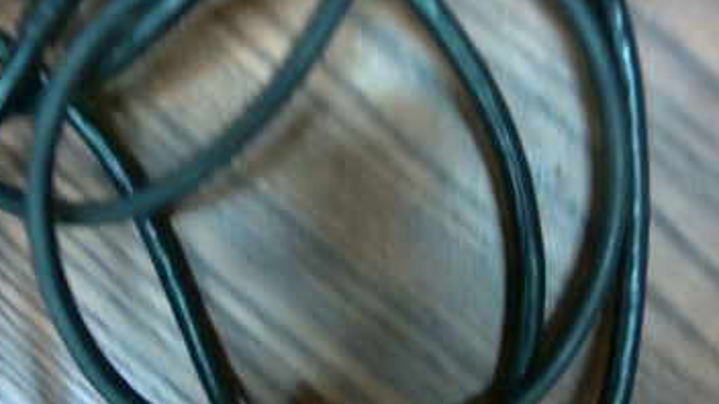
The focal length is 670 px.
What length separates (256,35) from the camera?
0.379ft

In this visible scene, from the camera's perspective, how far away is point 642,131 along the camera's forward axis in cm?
11.1

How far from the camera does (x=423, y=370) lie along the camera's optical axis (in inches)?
4.54

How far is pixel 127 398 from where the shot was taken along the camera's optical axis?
0.110m

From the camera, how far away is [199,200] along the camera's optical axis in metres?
0.116

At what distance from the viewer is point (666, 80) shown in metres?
0.115

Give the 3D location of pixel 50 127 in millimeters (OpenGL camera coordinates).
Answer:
(-51, 12, -107)

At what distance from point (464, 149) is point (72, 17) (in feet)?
0.236

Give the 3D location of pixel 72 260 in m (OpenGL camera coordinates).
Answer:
(-0.051, -0.010, -0.116)

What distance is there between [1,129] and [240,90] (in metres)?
0.044

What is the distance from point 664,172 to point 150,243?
8.9cm

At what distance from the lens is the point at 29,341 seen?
0.379 feet

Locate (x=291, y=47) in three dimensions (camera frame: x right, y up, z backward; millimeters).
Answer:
(-12, 27, -116)

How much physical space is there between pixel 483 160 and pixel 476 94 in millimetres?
12

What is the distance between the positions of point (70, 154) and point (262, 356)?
1.95 inches

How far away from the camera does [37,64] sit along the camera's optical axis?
110 millimetres

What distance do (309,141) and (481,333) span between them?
45 millimetres

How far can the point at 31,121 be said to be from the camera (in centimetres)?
11.5
